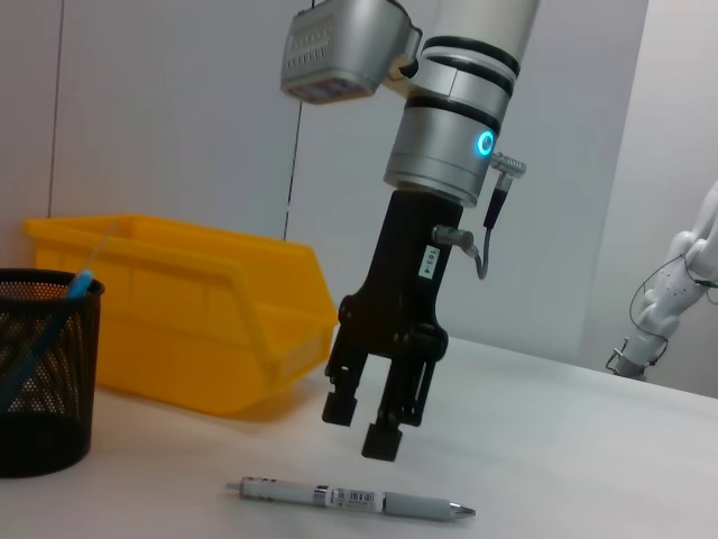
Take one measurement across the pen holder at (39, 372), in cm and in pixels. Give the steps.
Physical span ~ 12.7 cm
Edge pixels: (52, 271), (52, 472)
Span in pixels = 472 - 271 = 201 px
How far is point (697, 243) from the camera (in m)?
1.824
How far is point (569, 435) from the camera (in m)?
0.581
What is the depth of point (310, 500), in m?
0.401
